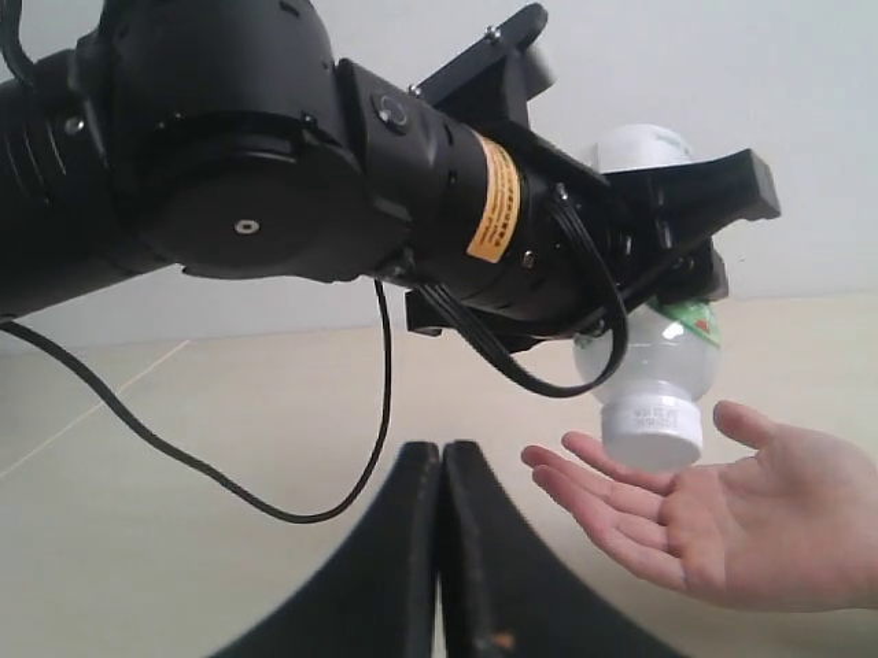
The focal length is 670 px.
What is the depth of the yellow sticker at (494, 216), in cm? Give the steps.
Real size: about 4.0 cm
Edges: (490, 262), (501, 147)
Size in the image = sqrt((501 - 490)^2 + (262 - 147)^2) = 116 px
Distance from the camera = focal length * real size / size in the image = 670 * 4.0 / 116 = 23.1 cm
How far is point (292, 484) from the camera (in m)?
0.634
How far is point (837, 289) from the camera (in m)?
0.651
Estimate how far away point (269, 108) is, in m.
0.165
